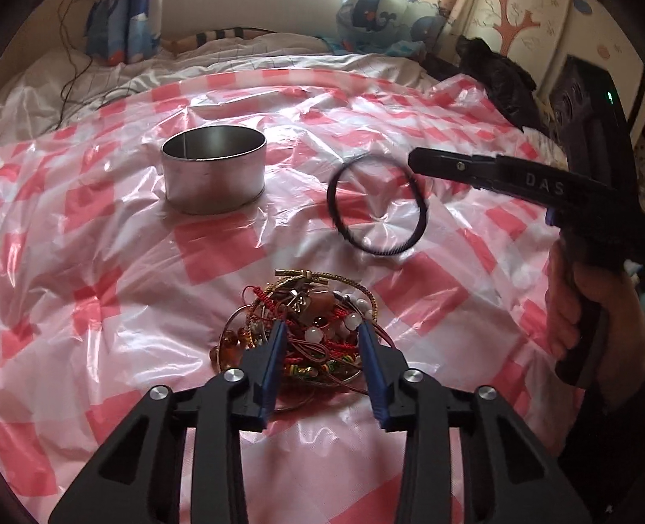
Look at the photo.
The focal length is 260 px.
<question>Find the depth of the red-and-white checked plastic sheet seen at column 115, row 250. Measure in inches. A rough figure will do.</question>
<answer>6</answer>
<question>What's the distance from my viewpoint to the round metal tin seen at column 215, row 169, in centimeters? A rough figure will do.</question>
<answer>17</answer>
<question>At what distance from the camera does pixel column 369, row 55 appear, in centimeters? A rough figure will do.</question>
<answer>66</answer>
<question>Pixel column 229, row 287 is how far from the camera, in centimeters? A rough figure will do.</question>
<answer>16</answer>
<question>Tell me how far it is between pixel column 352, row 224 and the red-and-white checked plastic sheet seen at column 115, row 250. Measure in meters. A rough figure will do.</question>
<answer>0.20</answer>
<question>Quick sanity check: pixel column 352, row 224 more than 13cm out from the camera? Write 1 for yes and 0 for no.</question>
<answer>1</answer>
